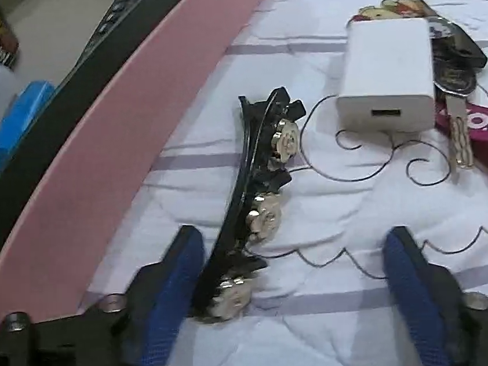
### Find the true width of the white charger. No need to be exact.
roughly 4 cm

